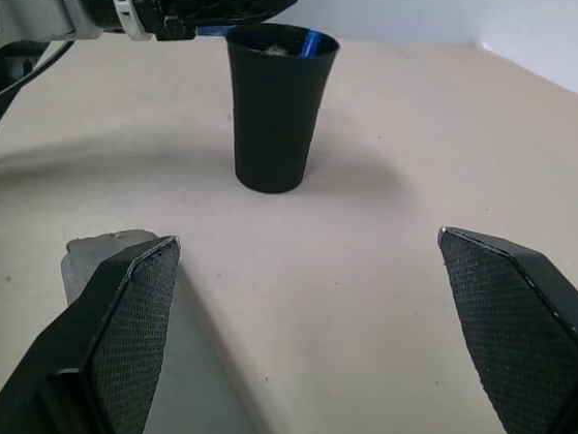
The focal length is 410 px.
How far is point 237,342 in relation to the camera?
8.15 inches

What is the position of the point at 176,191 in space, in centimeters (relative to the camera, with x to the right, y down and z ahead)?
(-8.3, -1.9, 29.9)

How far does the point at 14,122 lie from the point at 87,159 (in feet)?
0.331

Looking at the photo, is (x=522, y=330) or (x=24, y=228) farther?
(x=24, y=228)

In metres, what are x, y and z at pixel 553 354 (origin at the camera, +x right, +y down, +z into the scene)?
(0.041, 0.021, 0.064)

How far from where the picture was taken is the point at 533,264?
0.245ft

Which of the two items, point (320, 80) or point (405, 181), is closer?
point (320, 80)

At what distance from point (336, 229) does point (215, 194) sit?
0.092 metres

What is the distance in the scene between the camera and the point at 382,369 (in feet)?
0.668

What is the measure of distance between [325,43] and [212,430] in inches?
9.60

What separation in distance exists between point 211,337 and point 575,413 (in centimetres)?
17.2

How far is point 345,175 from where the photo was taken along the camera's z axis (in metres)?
0.344

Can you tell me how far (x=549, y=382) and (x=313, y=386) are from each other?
14.1cm

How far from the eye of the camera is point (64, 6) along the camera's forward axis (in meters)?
0.247

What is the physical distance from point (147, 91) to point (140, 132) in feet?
0.312

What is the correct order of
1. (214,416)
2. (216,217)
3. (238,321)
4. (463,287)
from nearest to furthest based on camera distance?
1. (463,287)
2. (214,416)
3. (238,321)
4. (216,217)

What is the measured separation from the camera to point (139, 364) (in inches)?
2.85

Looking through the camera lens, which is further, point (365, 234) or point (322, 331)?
point (365, 234)

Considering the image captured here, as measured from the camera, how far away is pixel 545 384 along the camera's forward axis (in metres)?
0.066

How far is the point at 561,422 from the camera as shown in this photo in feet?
0.206

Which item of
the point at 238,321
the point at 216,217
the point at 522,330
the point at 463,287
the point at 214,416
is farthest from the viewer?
the point at 216,217

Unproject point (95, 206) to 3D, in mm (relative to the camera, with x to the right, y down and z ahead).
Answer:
(-133, -7, 274)

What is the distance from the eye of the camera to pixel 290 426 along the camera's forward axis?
0.177 metres
